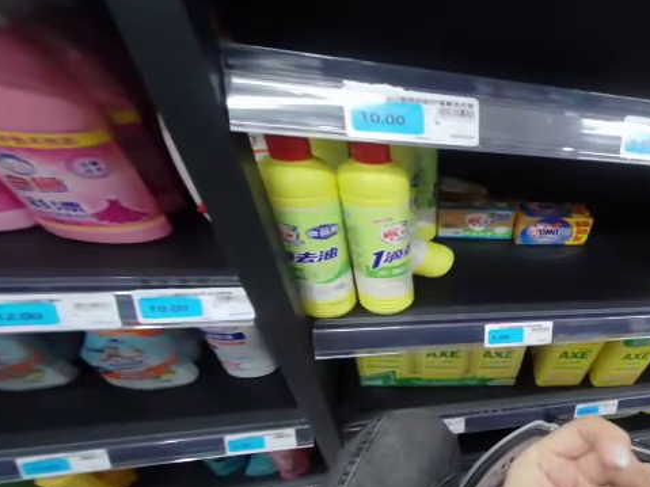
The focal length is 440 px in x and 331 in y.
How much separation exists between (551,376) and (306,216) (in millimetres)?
518

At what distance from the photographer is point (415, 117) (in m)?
0.299

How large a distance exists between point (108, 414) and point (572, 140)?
1169 millimetres

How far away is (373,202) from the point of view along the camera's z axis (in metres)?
0.400

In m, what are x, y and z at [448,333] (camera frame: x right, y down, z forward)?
(0.219, 0.241, 0.893)

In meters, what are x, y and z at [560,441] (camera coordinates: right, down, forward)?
(0.088, 0.113, 0.160)

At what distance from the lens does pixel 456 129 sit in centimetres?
29.6

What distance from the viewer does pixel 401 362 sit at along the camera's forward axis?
66.1 cm

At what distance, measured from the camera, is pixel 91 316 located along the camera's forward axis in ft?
1.586

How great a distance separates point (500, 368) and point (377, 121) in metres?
0.524

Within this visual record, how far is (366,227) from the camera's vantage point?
1.355 ft

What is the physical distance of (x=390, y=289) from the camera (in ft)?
1.512

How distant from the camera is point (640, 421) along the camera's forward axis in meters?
0.842

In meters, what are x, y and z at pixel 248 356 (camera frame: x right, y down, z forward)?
(-0.102, 0.213, 0.736)

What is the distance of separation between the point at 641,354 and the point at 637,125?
49.2 cm

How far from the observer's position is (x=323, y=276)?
18.14 inches

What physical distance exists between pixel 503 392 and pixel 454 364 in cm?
16.3

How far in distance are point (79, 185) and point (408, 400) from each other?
1.778ft
